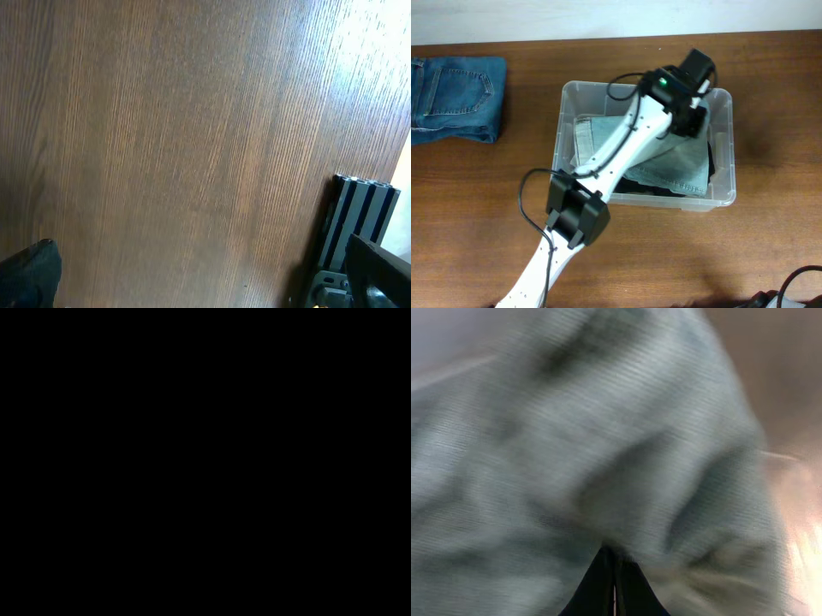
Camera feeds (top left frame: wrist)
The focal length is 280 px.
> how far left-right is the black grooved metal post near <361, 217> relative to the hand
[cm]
18.0 right
